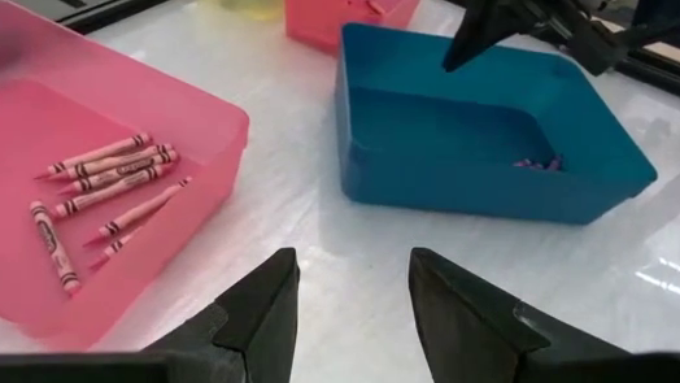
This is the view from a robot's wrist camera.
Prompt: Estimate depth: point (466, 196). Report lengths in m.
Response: 0.350 metres

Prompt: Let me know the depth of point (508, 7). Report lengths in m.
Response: 0.331 metres

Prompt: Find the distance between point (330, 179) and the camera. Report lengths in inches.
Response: 14.6 inches

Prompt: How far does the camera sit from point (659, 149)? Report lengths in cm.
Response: 53.3 centimetres

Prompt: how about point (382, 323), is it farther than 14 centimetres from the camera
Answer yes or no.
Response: yes

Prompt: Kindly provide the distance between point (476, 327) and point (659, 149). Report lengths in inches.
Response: 23.4 inches

